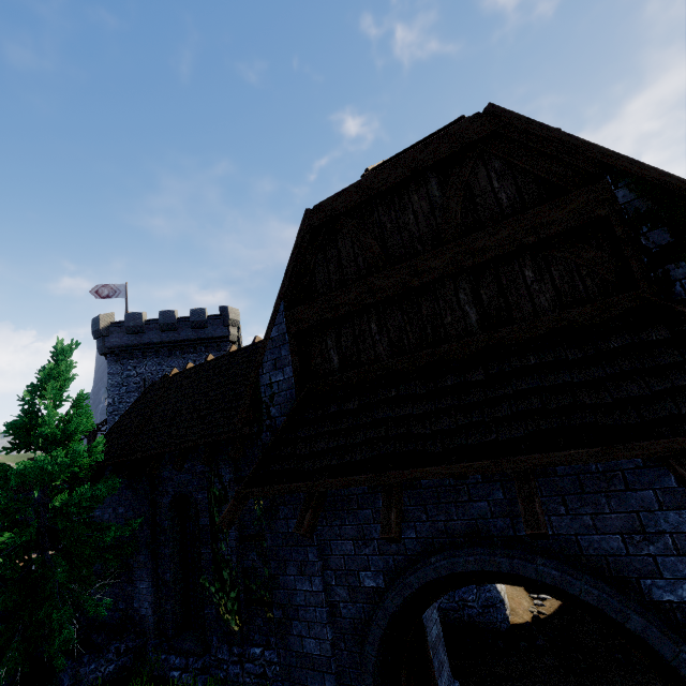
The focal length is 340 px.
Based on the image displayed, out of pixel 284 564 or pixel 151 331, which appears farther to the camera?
pixel 151 331

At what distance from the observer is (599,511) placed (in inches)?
131

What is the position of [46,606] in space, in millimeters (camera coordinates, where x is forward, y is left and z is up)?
(8188, 7075, -6281)

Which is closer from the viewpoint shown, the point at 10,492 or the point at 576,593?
the point at 576,593

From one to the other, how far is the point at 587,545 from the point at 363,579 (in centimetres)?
261

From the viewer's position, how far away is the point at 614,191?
360cm

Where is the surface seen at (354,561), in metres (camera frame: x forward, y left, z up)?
(4.52, -0.15, -2.88)

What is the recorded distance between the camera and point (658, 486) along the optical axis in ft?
10.3

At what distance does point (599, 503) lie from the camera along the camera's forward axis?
334 cm

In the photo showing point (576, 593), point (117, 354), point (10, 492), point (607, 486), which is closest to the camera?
point (576, 593)

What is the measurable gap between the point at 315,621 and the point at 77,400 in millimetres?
10037

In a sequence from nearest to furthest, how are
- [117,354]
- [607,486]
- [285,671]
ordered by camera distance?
[607,486] < [285,671] < [117,354]

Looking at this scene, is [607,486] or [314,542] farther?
[314,542]

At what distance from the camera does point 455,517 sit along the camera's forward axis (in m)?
3.98

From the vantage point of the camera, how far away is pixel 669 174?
338 centimetres

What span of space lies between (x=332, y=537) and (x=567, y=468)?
10.0 ft

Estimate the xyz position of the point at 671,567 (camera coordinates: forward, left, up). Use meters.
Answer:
(3.03, -2.91, -1.99)

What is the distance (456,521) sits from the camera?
13.0ft

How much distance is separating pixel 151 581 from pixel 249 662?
441 centimetres

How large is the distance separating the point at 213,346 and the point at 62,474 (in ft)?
72.1

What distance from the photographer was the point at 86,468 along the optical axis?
10.3 m

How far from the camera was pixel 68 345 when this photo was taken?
11.1m

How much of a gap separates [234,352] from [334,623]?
964 cm
